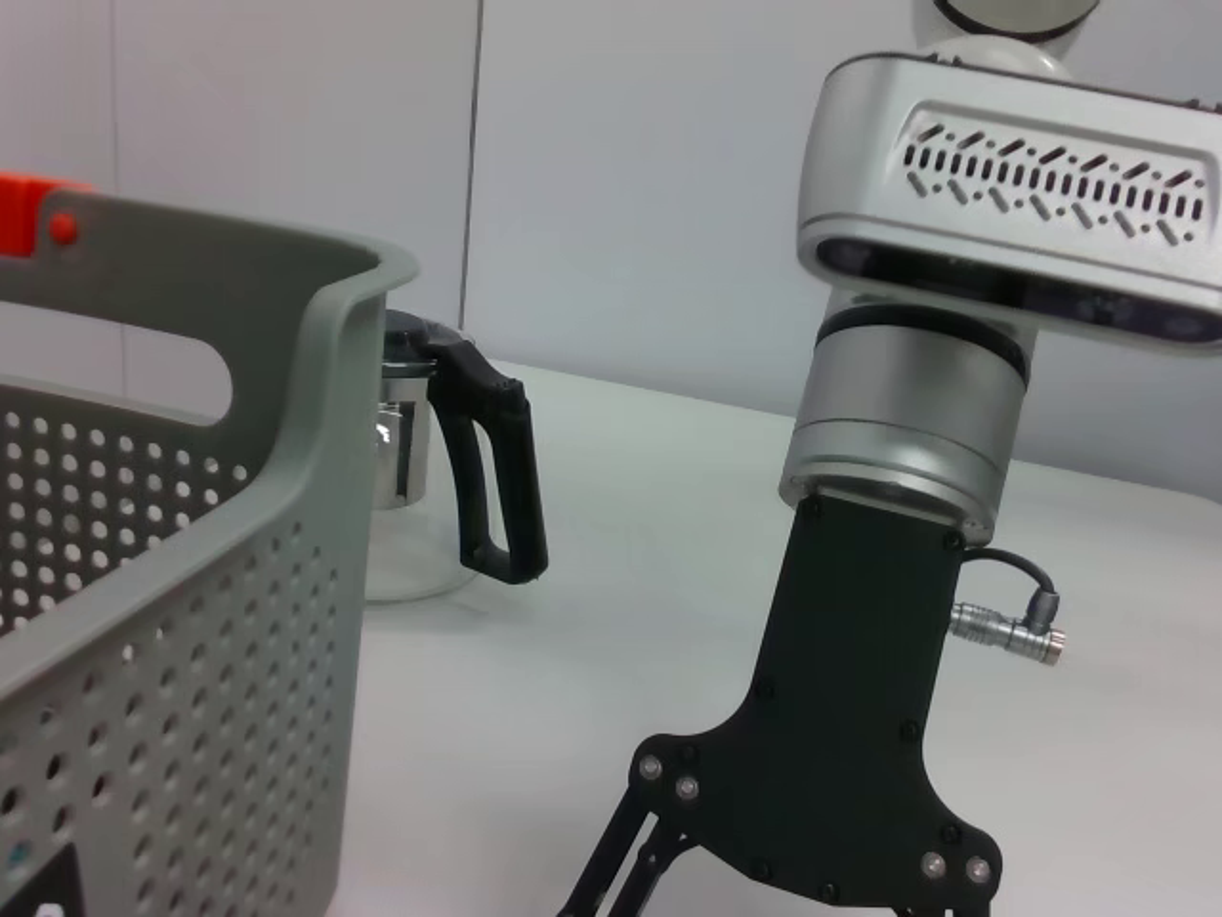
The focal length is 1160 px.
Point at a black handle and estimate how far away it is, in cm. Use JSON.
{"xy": [468, 392], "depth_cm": 49.0}
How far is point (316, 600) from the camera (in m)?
0.278
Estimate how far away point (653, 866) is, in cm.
27.7
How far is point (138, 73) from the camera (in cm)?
55.1
